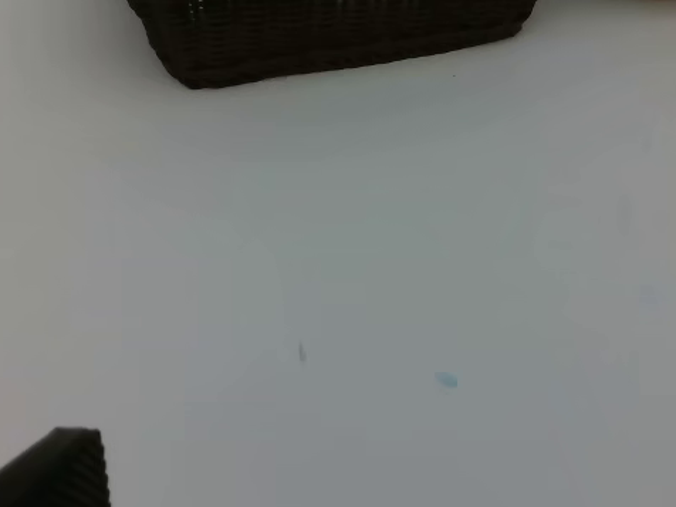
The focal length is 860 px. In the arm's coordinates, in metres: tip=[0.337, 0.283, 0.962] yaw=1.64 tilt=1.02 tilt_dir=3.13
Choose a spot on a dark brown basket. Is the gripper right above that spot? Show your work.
Dark brown basket: pixel (338, 9)
Going straight down, the gripper lands: below the image
Offset right in the image ≈ 0.008 m
Offset up in the image ≈ 0.355 m
Image right, in the arm's axes = (cos(yaw), sin(yaw)) = (cos(1.64), sin(1.64)) = (-0.069, 0.998)
Image up, in the arm's axes = (-sin(yaw), cos(yaw)) = (-0.998, -0.069)
Move = offset right × image right + offset up × image up = 0.008 × (-0.069, 0.998) + 0.355 × (-0.998, -0.069) = (-0.355, -0.017) m
Target = tip + move = (0.337, 0.283) + (-0.355, -0.017) = (-0.018, 0.266) m
Length of the move = √((-0.355)² + (-0.017)²) = 0.355 m
Lined up (within 0.02 m)? 0.355 ≥ 0.02, so no
